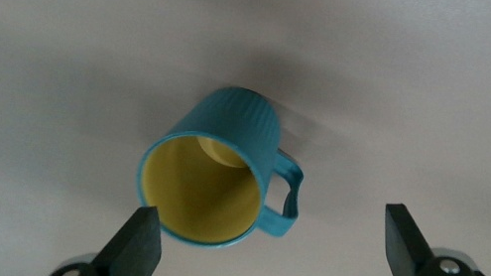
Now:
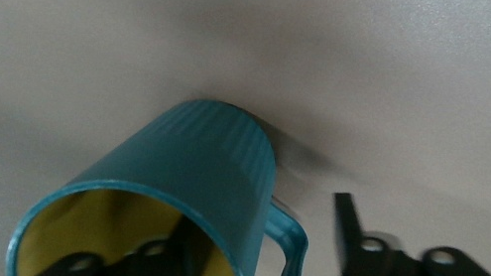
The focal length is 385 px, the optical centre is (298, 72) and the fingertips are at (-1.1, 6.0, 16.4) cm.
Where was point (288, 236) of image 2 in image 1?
[290, 173]
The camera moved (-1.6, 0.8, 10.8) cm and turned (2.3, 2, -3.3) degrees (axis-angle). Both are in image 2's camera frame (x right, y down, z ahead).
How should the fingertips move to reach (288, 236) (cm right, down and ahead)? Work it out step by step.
Same point in image 1: (290, 173)
Lens distortion: small
Corrected for the turn = (290, 173) rotated by (-2.3, -2, 3.3) degrees = (270, 189)
Shift in y = 189 - 236 = -47 px
Pixels from centre = 189 - 72 = 117 px
Depth = (focal length × move down - pixels from centre × move ahead) / shift = (385 × 0.8 - 117 × 10.8) / (-47) = (308 - 1263.6) / (-47) = -955.6 / (-47) = 20.3 cm
Right of the camera = (x - centre x) × depth / focal length = (288 - 298) × 20.3 / 385 = -0.5 cm
Down from the camera = (y - centre y) × depth / focal length = (236 - 72) × 20.3 / 385 = 8.6 cm
Offset = (right, down, depth) - fingertips = (-0.5, 8.6, 20.3) - (-1.1, 6.0, 16.4) = (0.6, 2.6, 3.9) cm
Is that point where the fingertips would close? no
